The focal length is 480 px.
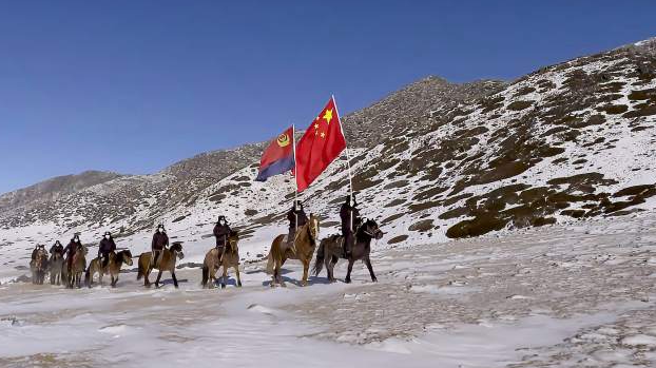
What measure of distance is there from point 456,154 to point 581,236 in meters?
49.3

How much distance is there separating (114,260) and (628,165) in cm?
4175

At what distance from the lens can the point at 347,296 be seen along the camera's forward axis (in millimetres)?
12668

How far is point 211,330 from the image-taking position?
860cm

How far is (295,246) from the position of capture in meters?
17.0

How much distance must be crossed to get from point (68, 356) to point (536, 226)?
104 ft

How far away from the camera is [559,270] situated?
13.9 metres

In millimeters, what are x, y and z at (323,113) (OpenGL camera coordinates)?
(-183, 2667, -18112)

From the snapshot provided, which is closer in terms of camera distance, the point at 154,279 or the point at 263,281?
the point at 263,281

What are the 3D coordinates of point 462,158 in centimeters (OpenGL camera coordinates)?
(1882, 354, -6743)

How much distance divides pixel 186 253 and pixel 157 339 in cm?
4289

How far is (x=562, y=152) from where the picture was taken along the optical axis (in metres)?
52.4

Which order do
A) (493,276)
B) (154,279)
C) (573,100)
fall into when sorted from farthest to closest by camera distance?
(573,100) → (154,279) → (493,276)

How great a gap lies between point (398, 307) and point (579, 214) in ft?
89.7

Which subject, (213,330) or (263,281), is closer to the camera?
(213,330)

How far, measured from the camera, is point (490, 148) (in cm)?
6647

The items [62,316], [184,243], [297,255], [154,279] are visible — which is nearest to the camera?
[62,316]

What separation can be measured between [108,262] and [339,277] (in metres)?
12.9

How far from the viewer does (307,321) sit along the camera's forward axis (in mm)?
9797

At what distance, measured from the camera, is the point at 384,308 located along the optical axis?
10528 millimetres

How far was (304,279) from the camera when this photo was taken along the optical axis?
16.9 m

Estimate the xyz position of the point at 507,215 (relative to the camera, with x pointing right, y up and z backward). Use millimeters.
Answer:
(13746, -2423, -36857)

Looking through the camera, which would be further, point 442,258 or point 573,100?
point 573,100
